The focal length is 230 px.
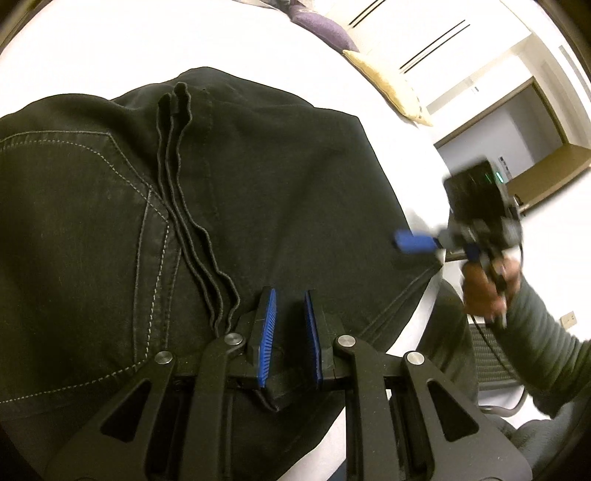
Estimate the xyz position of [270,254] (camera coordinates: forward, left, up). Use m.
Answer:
(0.135, 0.011, -0.010)

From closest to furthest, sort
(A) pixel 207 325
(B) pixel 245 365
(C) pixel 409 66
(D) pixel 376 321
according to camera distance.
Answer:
(B) pixel 245 365 → (A) pixel 207 325 → (D) pixel 376 321 → (C) pixel 409 66

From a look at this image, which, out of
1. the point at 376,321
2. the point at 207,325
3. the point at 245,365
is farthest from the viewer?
the point at 376,321

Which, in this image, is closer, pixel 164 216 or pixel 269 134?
pixel 164 216

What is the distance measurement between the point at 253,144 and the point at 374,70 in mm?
904

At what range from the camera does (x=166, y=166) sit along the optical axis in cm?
11.0

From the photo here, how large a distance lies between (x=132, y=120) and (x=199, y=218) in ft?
0.250

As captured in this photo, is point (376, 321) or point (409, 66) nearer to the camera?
point (376, 321)

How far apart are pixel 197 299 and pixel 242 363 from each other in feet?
0.174

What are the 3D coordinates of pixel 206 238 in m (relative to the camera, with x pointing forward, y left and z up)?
(0.114, 0.043, 0.000)

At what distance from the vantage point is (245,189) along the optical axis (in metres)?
0.140

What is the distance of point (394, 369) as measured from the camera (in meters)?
0.064

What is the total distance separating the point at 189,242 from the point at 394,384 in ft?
0.375

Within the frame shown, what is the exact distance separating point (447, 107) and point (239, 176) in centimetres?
264.3

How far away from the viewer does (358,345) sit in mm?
72

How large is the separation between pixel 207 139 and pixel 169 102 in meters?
0.038

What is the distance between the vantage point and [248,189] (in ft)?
0.463

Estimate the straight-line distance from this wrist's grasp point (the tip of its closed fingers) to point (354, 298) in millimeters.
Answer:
57

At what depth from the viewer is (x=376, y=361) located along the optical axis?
0.063 metres

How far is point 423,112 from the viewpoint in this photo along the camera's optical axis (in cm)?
74.6

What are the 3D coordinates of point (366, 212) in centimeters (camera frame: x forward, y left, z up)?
(20.1, -7.3, 2.3)

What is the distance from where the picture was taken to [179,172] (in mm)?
115

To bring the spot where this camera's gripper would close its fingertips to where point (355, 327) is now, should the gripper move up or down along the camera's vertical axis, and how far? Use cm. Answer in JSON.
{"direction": "down", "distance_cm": 2.9}

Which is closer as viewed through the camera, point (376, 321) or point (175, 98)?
point (175, 98)

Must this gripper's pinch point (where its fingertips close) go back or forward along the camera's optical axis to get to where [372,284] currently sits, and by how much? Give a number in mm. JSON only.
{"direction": "forward", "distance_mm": 40}

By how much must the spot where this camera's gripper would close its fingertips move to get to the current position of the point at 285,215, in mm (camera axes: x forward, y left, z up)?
(20, 2, 49)

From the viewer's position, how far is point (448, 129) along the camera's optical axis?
1.791 metres
